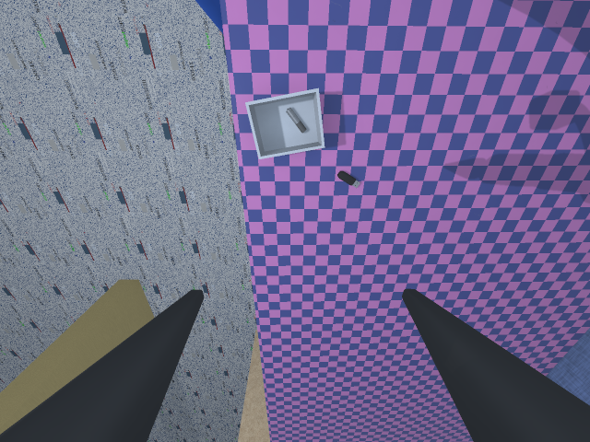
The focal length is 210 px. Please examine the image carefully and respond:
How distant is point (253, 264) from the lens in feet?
1.659

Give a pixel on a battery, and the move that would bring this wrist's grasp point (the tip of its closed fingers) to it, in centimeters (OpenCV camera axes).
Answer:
(296,120), offset (-0.1, -20.0, 27.0)

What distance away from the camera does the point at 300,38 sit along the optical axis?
0.321m

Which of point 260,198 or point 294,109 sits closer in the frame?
point 294,109

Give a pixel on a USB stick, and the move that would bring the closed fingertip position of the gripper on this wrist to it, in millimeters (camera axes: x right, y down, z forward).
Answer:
(348,179), offset (98, -110, 320)

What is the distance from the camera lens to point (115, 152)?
125.1cm

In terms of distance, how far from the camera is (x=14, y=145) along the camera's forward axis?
1.225 m

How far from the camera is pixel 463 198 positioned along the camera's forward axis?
1.446ft

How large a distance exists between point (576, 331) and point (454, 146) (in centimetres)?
76.3

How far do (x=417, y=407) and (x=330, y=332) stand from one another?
575mm

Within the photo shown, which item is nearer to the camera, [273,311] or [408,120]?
[408,120]

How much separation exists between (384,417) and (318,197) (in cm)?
98.5

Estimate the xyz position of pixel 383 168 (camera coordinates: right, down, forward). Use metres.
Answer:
(0.171, -0.100, 0.411)

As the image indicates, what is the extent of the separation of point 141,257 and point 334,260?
5.401ft

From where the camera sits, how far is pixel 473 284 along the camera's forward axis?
1.791 ft

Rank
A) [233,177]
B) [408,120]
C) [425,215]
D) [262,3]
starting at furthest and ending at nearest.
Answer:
1. [233,177]
2. [425,215]
3. [408,120]
4. [262,3]

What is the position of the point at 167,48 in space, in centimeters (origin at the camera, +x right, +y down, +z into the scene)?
(-62.4, -84.5, 104.2)

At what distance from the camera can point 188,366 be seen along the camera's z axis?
85.92 inches

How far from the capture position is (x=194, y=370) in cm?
221.9
